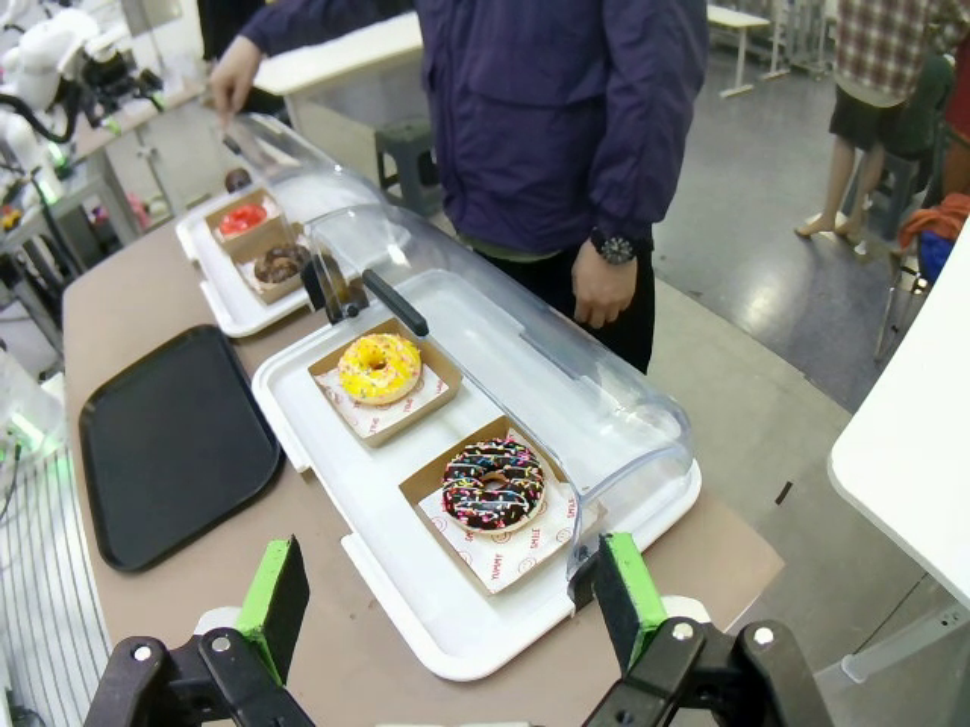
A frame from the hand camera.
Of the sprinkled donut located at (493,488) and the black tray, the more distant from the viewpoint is the black tray.
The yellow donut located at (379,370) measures 95 millimeters across.
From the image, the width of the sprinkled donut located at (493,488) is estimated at 90 millimeters.
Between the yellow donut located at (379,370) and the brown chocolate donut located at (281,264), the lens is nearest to the yellow donut.
